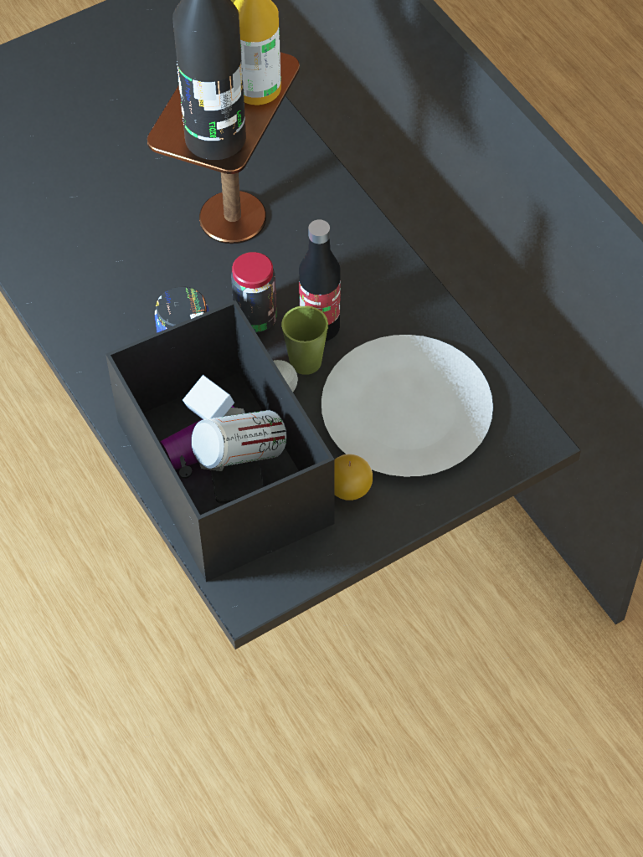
[request] camera to the can near (239, 438) distance pls
Use m. Round it.
[reply] ~2.4 m.
[request] camera to the jar near (255, 289) distance pls
Use m. Round it.
[reply] ~2.6 m.
[request] camera to the block near (208, 399) distance pls
Use m. Round it.
[reply] ~2.4 m.
[request] camera to the key near (185, 469) distance pls
Use m. Round it.
[reply] ~2.5 m.
[request] camera to the spot at (600, 612) distance pls
Use m. Round it.
[reply] ~3.2 m.
